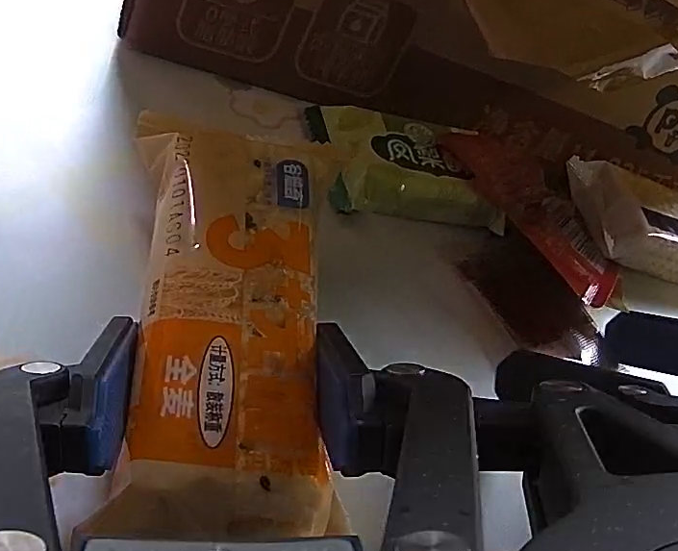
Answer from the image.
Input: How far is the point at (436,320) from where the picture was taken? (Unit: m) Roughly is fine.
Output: 0.22 metres
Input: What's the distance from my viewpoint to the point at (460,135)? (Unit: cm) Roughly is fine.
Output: 26 centimetres
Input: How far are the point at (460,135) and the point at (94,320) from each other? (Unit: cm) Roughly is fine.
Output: 15 centimetres
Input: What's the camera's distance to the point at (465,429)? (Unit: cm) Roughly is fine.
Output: 9 centimetres
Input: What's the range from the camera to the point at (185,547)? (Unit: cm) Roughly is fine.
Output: 6 centimetres
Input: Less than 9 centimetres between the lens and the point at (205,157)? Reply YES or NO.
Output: NO
